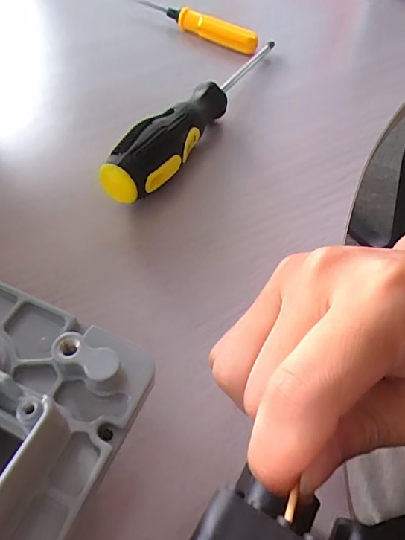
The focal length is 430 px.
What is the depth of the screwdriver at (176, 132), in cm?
27.0
